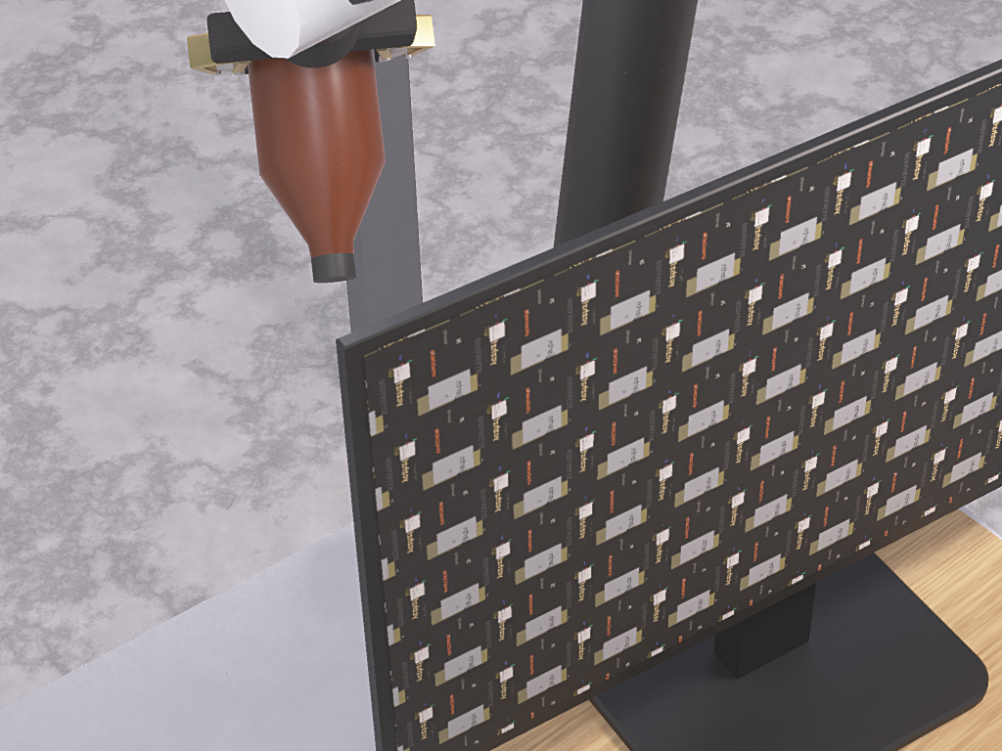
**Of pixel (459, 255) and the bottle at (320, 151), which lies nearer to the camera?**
the bottle at (320, 151)

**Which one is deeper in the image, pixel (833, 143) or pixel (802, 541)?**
pixel (802, 541)

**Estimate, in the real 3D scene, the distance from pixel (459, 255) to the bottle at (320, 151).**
roughly 1.54 m

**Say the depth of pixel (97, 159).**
roughly 3.16 m

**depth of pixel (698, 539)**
roughly 1.18 m

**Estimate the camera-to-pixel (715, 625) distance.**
roughly 1.25 m

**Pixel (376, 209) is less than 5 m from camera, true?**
yes

